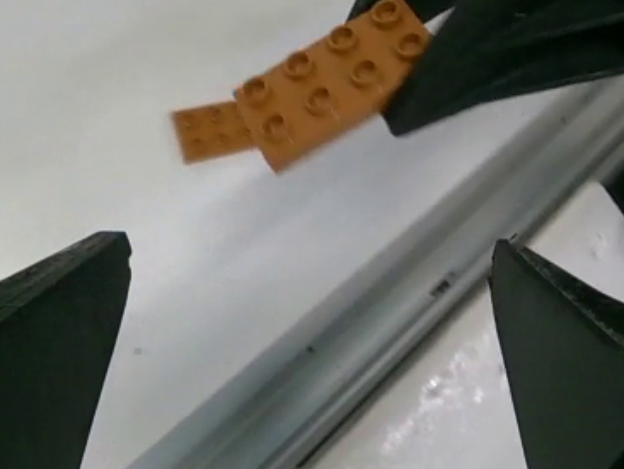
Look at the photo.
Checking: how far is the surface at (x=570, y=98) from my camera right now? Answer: About 53.8 cm from the camera.
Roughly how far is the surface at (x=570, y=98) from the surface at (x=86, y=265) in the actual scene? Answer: 49.8 cm
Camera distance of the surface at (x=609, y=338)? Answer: It's 8.9 cm away.
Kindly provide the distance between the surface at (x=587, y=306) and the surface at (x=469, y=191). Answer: About 38.8 cm apart.
